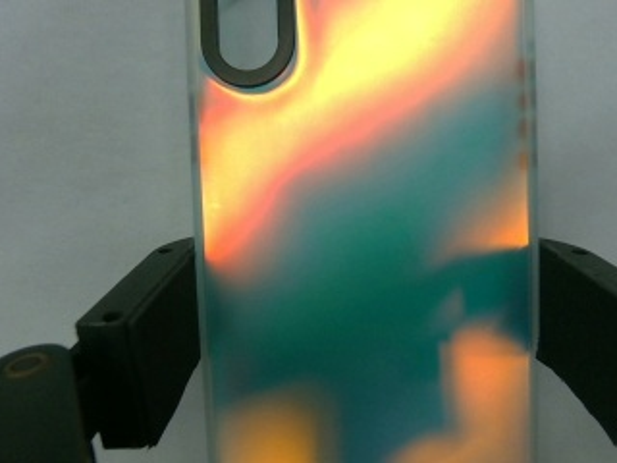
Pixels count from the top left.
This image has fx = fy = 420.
Prompt: How far off is the phone at column 367, row 193 from whoever took this picture? No need to be exact.
Response: ~8 cm

Prompt: How far off is the surface at column 336, row 172 from whoever took this picture? No need to be exact.
Response: ~8 cm

Prompt: How far off is the surface at column 184, row 161 from whoever took this picture? No need to be exact.
Response: ~9 cm

